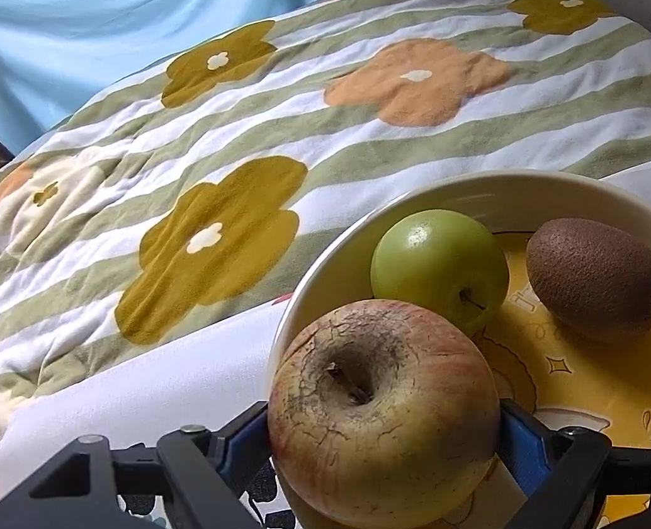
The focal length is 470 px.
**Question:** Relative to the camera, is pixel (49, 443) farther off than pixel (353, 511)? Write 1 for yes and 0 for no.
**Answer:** 1

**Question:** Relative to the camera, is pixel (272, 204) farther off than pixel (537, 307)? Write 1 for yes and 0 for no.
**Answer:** 1

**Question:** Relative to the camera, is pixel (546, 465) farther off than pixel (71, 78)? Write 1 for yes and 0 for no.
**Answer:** 0

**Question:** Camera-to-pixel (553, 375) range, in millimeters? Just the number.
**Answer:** 174

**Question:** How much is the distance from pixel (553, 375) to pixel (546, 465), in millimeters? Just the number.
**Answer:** 96

